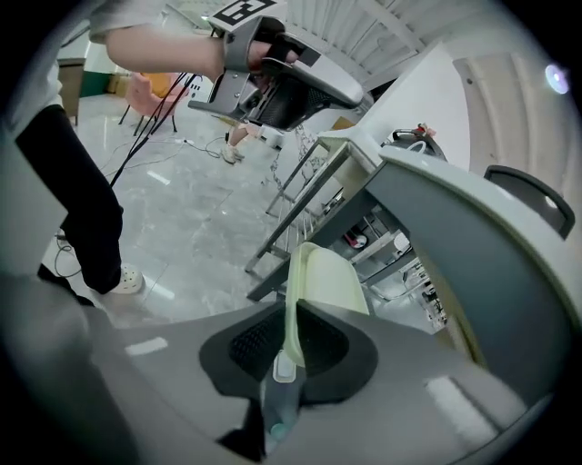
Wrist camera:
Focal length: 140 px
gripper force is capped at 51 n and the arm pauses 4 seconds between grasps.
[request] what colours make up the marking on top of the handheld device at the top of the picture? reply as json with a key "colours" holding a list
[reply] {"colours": ["black", "white"]}
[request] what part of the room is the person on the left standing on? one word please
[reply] floor
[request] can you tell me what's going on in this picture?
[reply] a wide fisheye view from a gripper holding a pale yellow-green object near a curved grey and white table, with a person on the left holding another gripper device in a bright room.
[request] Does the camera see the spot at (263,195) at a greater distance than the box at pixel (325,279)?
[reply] Yep.
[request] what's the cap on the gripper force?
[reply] 51 n
